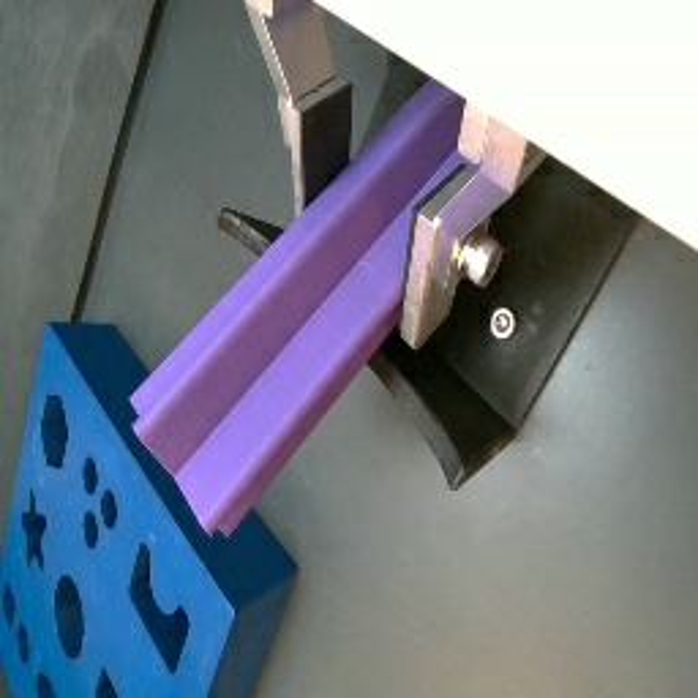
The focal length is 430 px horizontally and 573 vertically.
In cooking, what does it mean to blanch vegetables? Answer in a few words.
Boil briefly, then cool quickly

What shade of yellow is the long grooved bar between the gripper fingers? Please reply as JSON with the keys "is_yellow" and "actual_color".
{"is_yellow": false, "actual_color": "purple"}

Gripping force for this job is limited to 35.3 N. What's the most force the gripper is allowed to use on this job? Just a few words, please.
35.3 N

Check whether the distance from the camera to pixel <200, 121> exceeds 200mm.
Yes.

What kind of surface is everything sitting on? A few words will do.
A flat, dark grey surface

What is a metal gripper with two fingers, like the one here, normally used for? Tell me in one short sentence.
It is used to grasp, hold and move objects.

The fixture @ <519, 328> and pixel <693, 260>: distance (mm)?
59mm.

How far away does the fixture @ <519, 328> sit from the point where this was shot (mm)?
172mm.

